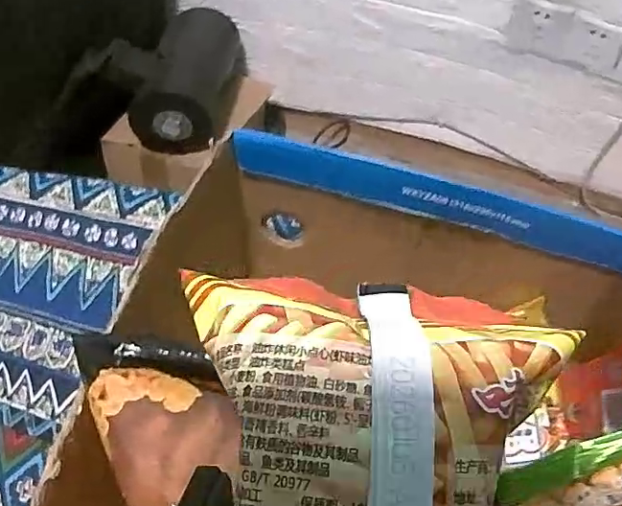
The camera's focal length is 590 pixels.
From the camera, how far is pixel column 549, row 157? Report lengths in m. Close to 0.914 m.
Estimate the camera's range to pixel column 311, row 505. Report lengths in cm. Somewhere near 8.1 cm.
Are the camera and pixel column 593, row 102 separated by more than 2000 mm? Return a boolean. false
